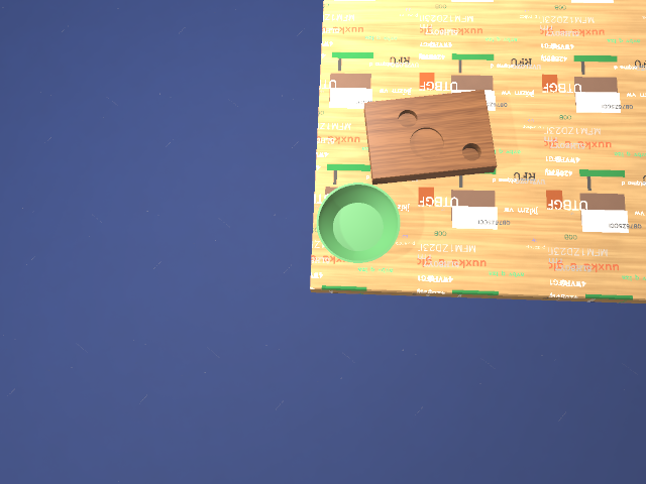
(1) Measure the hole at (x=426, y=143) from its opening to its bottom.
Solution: Roughly 0.5 cm
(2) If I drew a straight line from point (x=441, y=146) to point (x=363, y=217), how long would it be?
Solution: Roughly 14.8 cm
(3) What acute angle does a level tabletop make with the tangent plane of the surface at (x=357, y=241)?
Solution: Roughly 0 degrees
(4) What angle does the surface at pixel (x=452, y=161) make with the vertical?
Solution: Roughly 90 degrees
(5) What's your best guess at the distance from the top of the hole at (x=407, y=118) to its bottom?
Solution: Roughly 1.2 cm
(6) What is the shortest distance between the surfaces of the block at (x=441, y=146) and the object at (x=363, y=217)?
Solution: Roughly 0.9 cm
